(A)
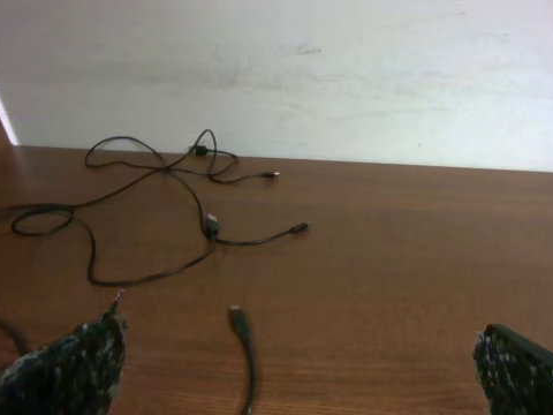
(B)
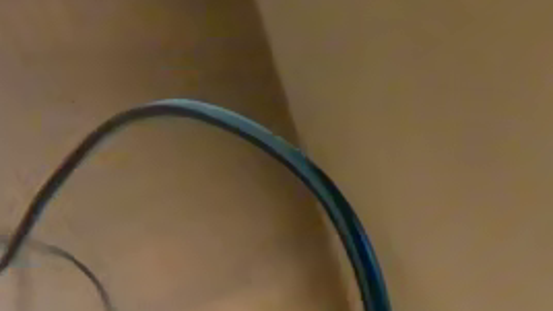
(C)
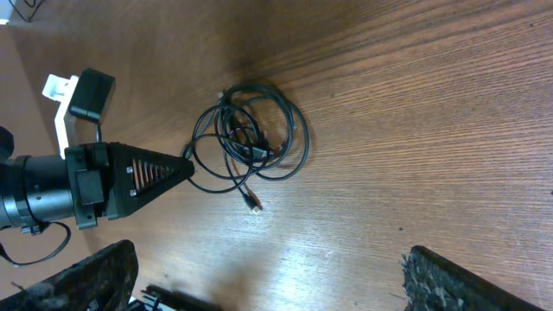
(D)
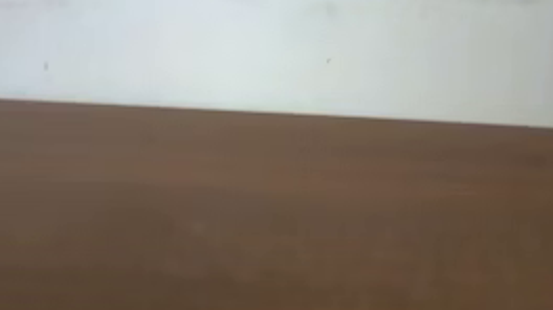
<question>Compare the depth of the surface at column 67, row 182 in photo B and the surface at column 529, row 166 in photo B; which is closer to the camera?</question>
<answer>the surface at column 67, row 182 in photo B</answer>
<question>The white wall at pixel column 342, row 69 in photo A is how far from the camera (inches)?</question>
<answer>roughly 21.7in</answer>
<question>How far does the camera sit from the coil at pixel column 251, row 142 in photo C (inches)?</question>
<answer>roughly 12.5in</answer>
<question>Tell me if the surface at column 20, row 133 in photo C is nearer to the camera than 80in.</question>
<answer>yes</answer>
